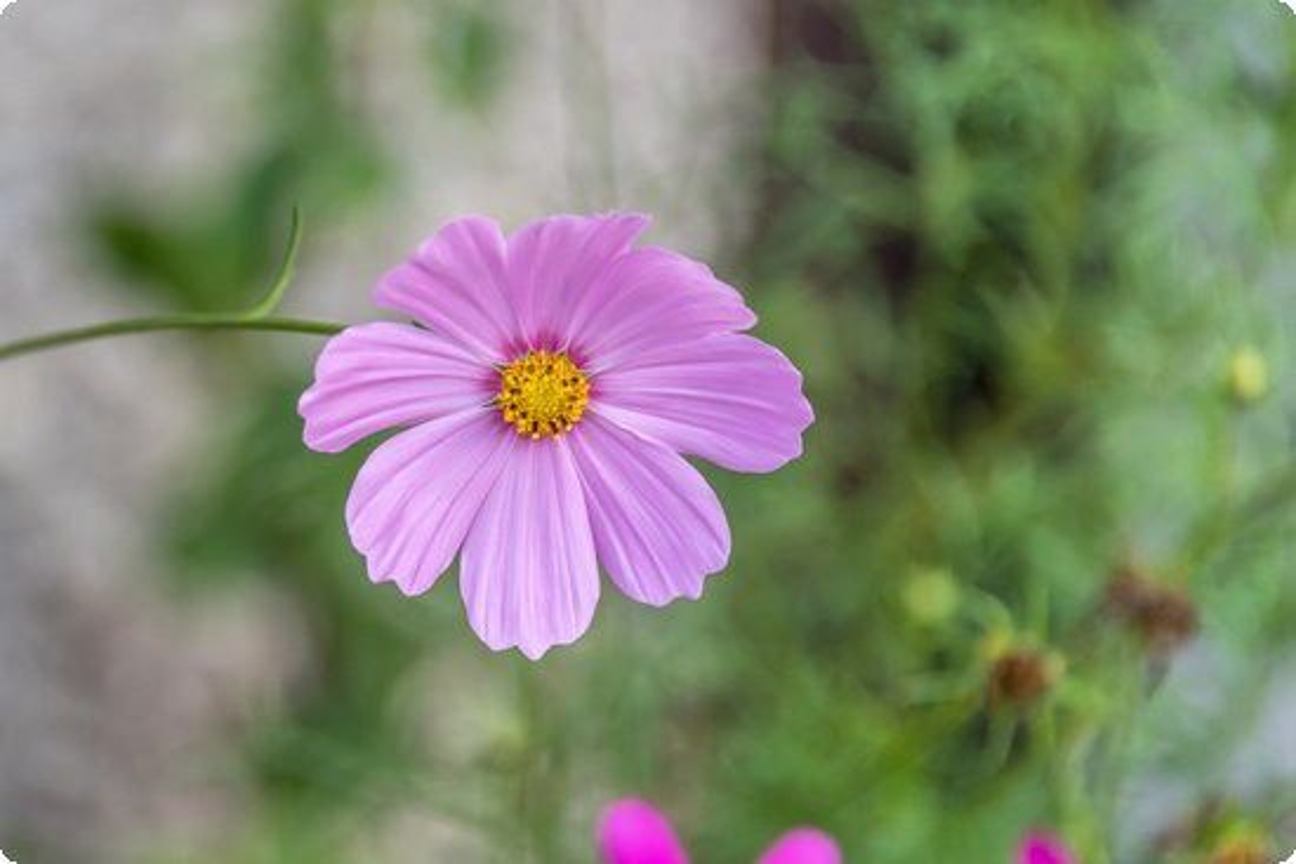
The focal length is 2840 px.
Is the separation between the dried seed head at <1151, 608> and the camera under 390 mm? Answer in JSON.
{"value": false}
Is the separation between the pink petal at <531, 554> and the camera under 720 mm? Answer in JSON.
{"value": true}
Is the separation between the pink cosmos flower at <550, 422> and the camera under 180 mm? Answer in JSON.
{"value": false}
Is the separation between the flower disc florets and the camera under 1000 mm? Answer in JSON.
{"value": true}
Is the separation between the spot at <724, 420> and the camera under 200 mm? Answer in JSON.
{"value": false}
Is the separation between the spot at <762, 373> and the camera under 300 mm? Answer in JSON.
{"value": false}
